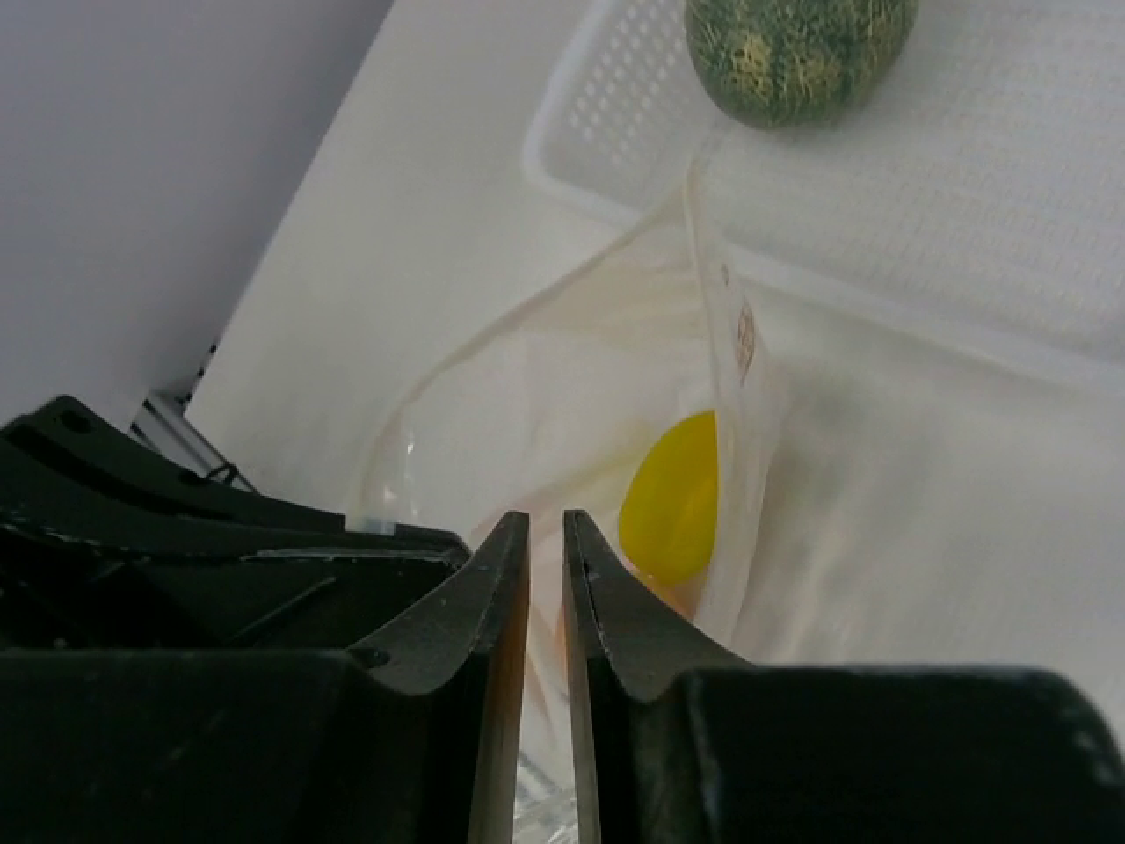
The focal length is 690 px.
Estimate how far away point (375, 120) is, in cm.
66.8
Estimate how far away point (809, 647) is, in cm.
36.1
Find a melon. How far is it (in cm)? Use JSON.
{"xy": [779, 62], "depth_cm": 34.7}
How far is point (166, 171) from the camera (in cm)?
67.9
